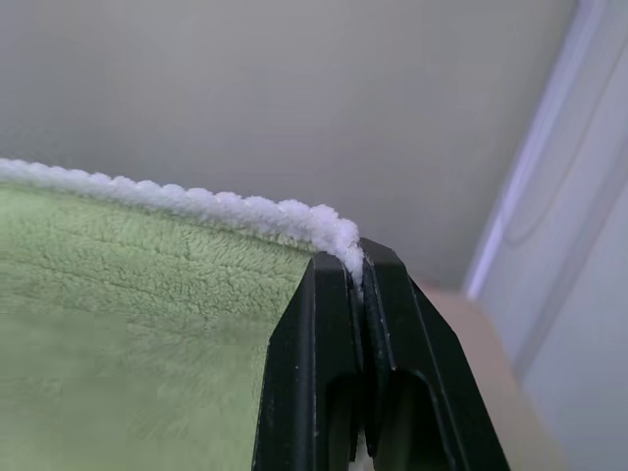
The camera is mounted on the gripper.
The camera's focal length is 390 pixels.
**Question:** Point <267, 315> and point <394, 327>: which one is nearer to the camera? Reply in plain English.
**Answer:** Between point <394, 327> and point <267, 315>, the nearer to the camera turns out to be point <394, 327>.

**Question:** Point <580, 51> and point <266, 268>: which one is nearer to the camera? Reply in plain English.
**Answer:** Between point <266, 268> and point <580, 51>, the nearer to the camera turns out to be point <266, 268>.

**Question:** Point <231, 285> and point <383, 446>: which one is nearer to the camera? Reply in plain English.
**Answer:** Between point <383, 446> and point <231, 285>, the nearer to the camera turns out to be point <383, 446>.

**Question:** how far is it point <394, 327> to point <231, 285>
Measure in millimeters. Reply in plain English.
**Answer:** The real-world distance between point <394, 327> and point <231, 285> is approximately 52 millimeters.

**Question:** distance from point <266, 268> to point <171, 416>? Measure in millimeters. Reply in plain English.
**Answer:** In the real scene, point <266, 268> and point <171, 416> are separated by 54 millimeters, point to point.

